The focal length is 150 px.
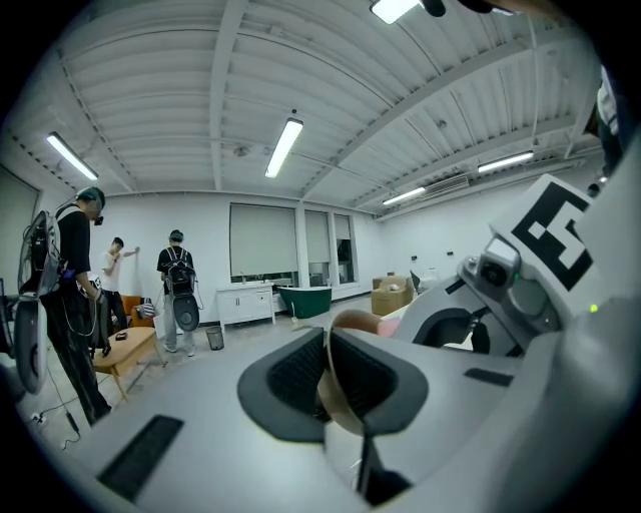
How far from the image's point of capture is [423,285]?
3.559m

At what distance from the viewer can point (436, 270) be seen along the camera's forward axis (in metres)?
3.681

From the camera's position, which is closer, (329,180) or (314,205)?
(329,180)

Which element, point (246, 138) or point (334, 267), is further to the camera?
point (334, 267)

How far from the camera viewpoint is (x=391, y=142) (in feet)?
6.477

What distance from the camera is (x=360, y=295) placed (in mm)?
4487

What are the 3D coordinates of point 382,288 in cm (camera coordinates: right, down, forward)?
(118.8, 66.0, 289.2)

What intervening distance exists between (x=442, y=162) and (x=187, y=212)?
5189 millimetres

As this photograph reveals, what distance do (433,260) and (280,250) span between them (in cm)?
427.5

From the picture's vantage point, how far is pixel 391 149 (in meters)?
2.150

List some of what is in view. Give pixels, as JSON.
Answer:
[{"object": "bowl", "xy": [353, 320]}]

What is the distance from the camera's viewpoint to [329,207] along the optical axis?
4315 millimetres

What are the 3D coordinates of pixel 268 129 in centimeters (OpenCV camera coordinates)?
(-72.8, -169.3, 162.5)

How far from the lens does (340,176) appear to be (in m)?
3.023

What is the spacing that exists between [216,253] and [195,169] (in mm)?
1681

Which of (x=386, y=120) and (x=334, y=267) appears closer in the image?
(x=386, y=120)

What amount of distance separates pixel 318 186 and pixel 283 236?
147.1 cm

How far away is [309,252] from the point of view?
3.941 meters
